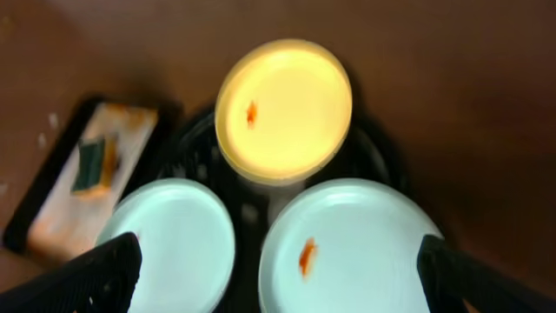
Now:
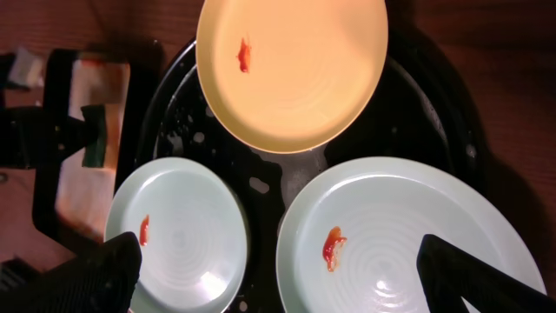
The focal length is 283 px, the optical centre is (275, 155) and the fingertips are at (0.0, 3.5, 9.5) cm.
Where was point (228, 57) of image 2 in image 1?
[240, 111]
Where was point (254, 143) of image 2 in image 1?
[251, 171]
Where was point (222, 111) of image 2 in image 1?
[228, 147]
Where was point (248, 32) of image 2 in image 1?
[258, 97]
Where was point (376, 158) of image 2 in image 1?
[347, 181]
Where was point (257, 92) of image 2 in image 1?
[258, 137]
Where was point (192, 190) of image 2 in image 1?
[189, 210]
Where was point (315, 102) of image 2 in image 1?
[300, 147]
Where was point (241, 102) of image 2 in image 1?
[244, 143]
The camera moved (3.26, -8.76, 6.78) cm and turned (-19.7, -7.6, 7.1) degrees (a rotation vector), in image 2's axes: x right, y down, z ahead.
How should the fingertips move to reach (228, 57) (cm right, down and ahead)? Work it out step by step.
Same point in image 1: (240, 111)
Lens distortion: small
With the camera's turn undone = (240, 111) rotated by (19.7, 7.6, -7.1) degrees = (264, 5)
Parallax in y = 5 − 57 = -52 px
Pixels from centre = 5 − 155 = -150 px
Depth = (focal length × move down − pixels from centre × move ahead) ÷ parallax = (283 × (-8.76) − (-150) × 6.78) ÷ (-52) = (-2479.08 − (-1017)) ÷ (-52) = -1462.08 ÷ (-52) = 28.1 cm
Right of the camera = (x − centre x) × depth ÷ focal length = (228 − 275) × 28.1 ÷ 283 = -4.7 cm
Down from the camera = (y − centre y) × depth ÷ focal length = (57 − 155) × 28.1 ÷ 283 = -9.7 cm
Offset = (right, down, depth) − fingertips = (-4.7, -9.7, 28.1) − (0.0, 3.5, 9.5) = (-4.7, -13.2, 18.6) cm
Between the fingers? no
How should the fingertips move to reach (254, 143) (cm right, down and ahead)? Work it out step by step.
Same point in image 1: (251, 171)
Lens distortion: small
With the camera's turn undone = (251, 171) rotated by (19.7, 7.6, -7.1) degrees = (285, 72)
Parallax in y = 72 − 143 = -71 px
Pixels from centre = 72 − 155 = -83 px
Depth = (focal length × move down − pixels from centre × move ahead) ÷ parallax = (283 × (-8.76) − (-83) × 6.78) ÷ (-71) = (-2479.08 − (-562.74)) ÷ (-71) = -1916.34 ÷ (-71) = 27.0 cm
Right of the camera = (x − centre x) × depth ÷ focal length = (254 − 275) × 27.0 ÷ 283 = -2.0 cm
Down from the camera = (y − centre y) × depth ÷ focal length = (143 − 155) × 27.0 ÷ 283 = -1.1 cm
Offset = (right, down, depth) − fingertips = (-2.0, -1.1, 27.0) − (0.0, 3.5, 9.5) = (-2.0, -4.6, 17.5) cm
Between the fingers? no
